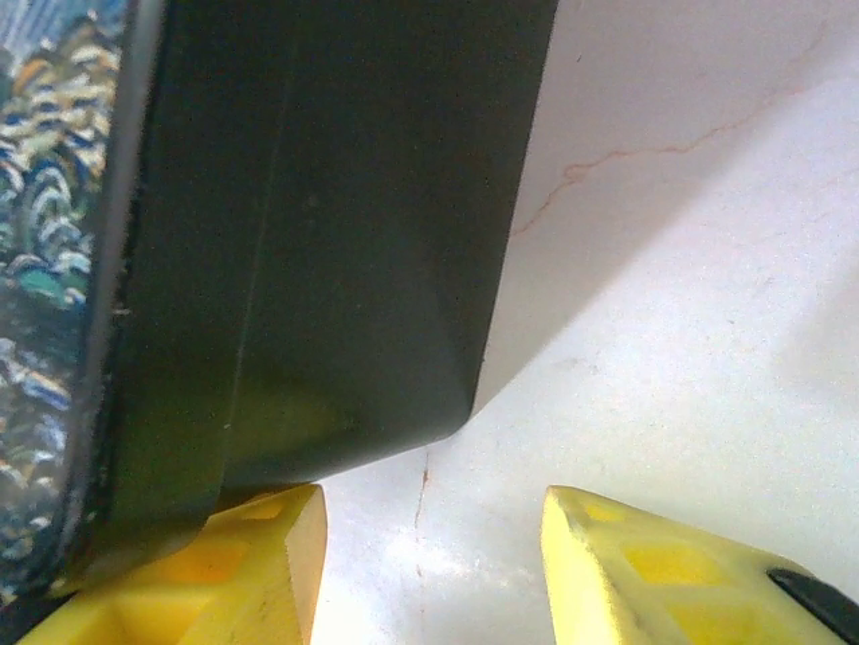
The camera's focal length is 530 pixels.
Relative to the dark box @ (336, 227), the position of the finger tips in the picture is lower.
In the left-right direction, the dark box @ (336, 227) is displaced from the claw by 1.3 centimetres to the left.
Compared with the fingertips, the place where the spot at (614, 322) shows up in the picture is higher.
